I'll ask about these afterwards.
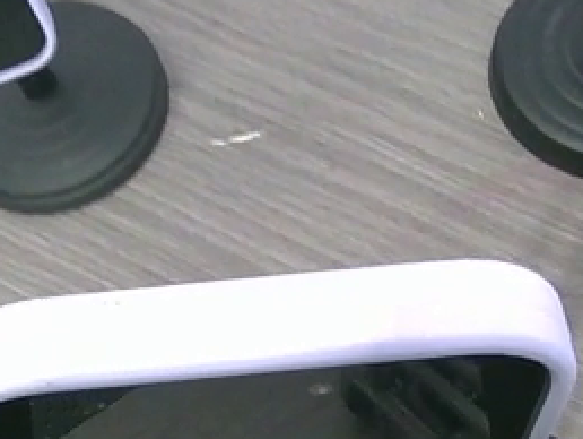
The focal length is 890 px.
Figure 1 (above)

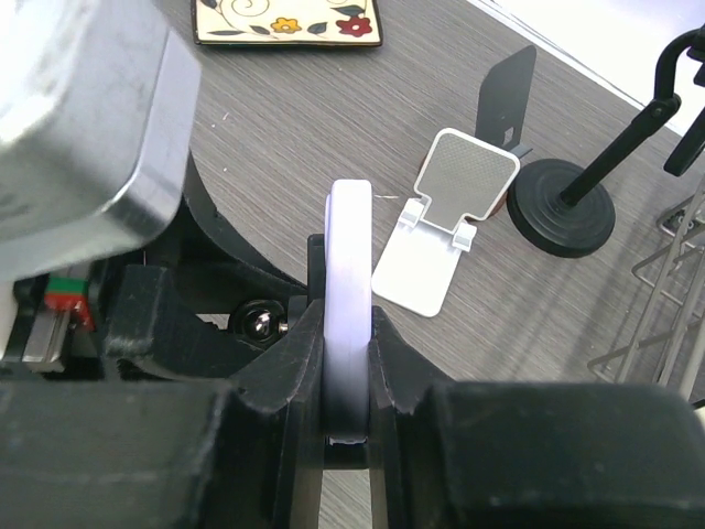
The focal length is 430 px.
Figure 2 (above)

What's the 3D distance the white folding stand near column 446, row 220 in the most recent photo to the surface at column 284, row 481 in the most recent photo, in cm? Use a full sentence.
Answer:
The distance from the white folding stand near column 446, row 220 in the most recent photo to the surface at column 284, row 481 in the most recent photo is 32.9 cm.
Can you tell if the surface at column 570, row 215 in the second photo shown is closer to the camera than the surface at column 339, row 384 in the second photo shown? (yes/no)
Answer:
no
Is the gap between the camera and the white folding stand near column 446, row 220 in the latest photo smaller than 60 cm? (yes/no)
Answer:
yes
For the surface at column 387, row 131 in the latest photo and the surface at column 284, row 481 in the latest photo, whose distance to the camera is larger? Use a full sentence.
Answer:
Of the surface at column 387, row 131 in the latest photo and the surface at column 284, row 481 in the latest photo, the one with the larger depth is the surface at column 387, row 131 in the latest photo.
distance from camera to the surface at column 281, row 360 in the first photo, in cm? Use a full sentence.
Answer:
Measured from the camera, the surface at column 281, row 360 in the first photo is 9.4 cm away.
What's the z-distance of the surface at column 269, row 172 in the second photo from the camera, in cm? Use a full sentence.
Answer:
The distance from the camera to the surface at column 269, row 172 in the second photo is 41.8 cm.
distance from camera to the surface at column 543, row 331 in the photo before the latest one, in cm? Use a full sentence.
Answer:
The surface at column 543, row 331 in the photo before the latest one is at a depth of 9.5 cm.
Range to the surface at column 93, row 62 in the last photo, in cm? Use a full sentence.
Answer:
The surface at column 93, row 62 in the last photo has a depth from the camera of 5.6 cm.
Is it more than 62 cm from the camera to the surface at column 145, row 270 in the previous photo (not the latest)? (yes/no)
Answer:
no
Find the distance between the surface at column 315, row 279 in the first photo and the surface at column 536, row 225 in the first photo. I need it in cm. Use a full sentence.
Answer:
Going straight from the surface at column 315, row 279 in the first photo to the surface at column 536, row 225 in the first photo covers 30.7 cm.
